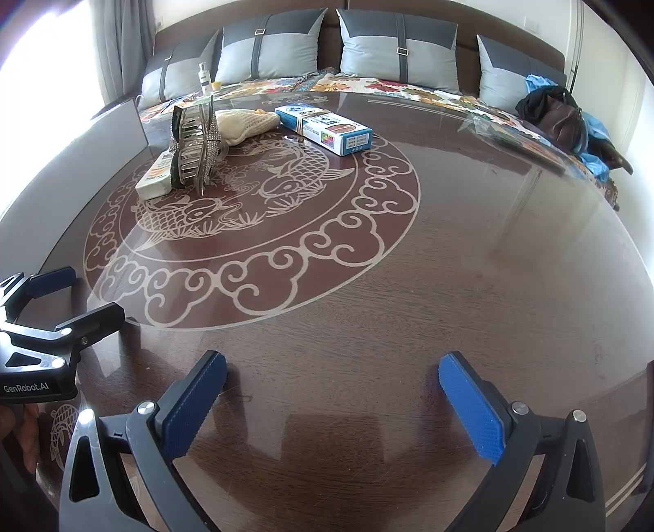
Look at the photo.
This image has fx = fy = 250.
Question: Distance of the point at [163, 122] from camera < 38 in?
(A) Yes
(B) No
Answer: A

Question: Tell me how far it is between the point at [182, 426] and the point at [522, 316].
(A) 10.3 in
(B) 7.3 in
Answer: B

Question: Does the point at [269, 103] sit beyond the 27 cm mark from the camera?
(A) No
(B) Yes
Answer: B

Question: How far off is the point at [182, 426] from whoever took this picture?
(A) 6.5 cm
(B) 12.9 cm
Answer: A

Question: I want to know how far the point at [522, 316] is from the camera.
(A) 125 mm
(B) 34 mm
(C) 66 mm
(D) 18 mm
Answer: A

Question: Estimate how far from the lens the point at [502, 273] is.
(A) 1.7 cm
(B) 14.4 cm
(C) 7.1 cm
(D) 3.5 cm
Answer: B

